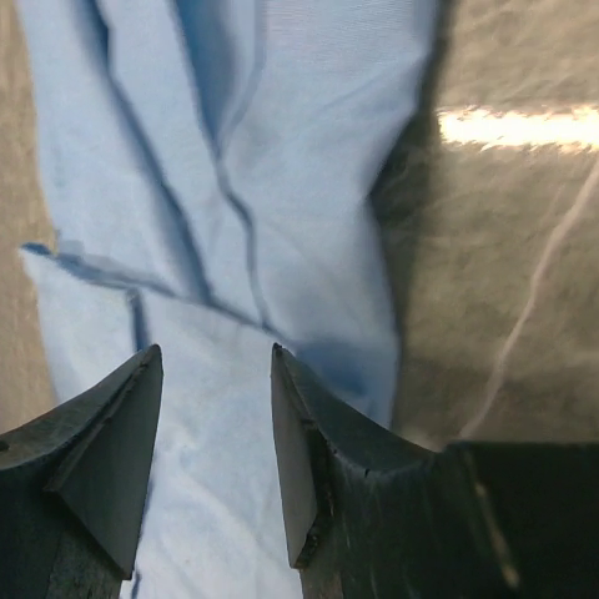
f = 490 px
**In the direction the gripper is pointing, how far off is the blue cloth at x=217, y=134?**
Around 6.2 cm forward.

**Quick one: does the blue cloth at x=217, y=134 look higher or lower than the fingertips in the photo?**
The blue cloth at x=217, y=134 is higher in the photo.

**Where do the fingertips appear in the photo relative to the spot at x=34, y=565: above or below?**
The fingertips appear above the spot at x=34, y=565 in the photo.

